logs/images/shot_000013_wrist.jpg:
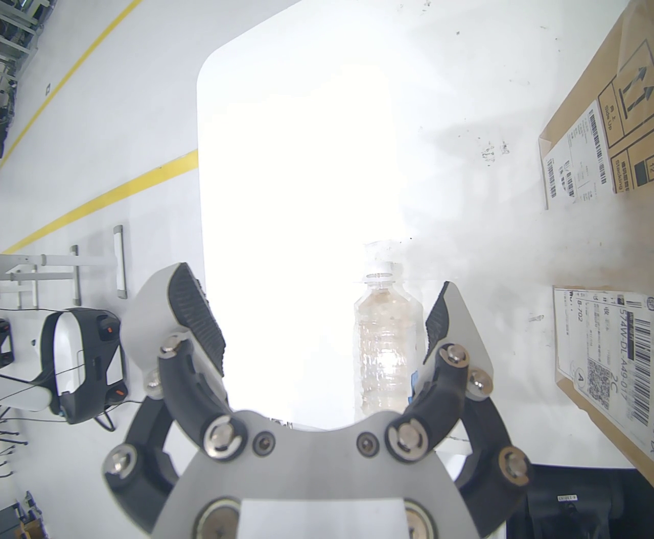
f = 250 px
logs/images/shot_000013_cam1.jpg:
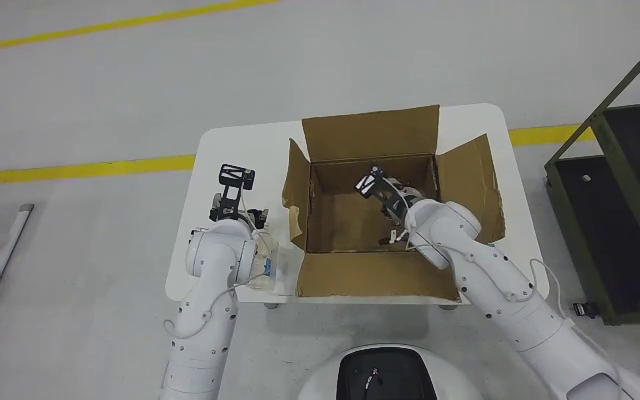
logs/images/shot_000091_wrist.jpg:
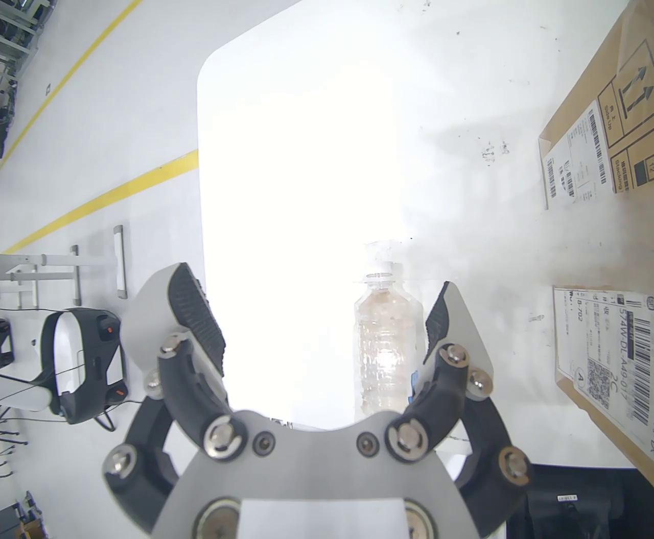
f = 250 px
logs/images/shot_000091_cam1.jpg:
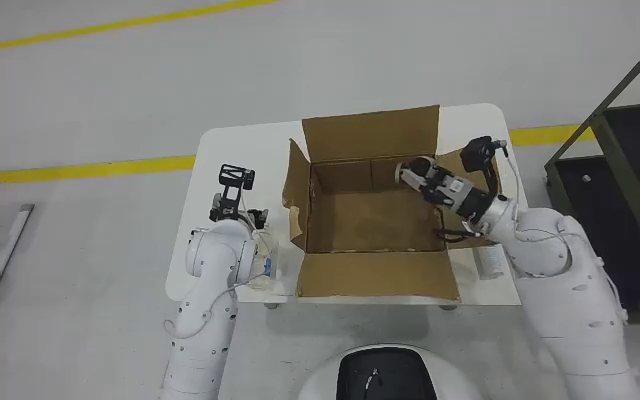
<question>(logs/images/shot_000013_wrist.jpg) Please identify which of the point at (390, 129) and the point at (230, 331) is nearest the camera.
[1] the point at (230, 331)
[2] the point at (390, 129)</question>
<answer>[2] the point at (390, 129)</answer>
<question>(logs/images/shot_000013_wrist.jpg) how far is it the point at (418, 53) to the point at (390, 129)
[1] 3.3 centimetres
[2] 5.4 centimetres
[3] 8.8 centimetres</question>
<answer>[3] 8.8 centimetres</answer>
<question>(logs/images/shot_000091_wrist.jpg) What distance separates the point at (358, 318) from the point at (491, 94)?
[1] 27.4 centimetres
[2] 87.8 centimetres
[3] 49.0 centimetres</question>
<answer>[1] 27.4 centimetres</answer>
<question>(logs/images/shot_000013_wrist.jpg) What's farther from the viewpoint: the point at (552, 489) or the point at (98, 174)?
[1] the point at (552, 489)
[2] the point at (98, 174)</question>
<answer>[2] the point at (98, 174)</answer>
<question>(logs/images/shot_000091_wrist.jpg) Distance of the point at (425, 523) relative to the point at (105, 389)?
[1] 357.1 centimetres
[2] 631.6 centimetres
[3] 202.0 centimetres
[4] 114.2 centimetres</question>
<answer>[3] 202.0 centimetres</answer>
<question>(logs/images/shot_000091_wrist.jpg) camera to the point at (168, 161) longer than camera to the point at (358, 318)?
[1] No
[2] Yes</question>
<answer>[2] Yes</answer>
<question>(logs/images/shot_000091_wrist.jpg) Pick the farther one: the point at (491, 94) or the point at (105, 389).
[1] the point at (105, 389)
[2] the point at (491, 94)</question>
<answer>[1] the point at (105, 389)</answer>
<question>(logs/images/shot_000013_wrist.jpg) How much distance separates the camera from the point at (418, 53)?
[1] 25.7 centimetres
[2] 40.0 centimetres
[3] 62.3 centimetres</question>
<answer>[1] 25.7 centimetres</answer>
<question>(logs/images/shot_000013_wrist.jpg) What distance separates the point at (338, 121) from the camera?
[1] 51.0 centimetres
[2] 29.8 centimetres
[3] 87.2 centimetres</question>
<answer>[2] 29.8 centimetres</answer>
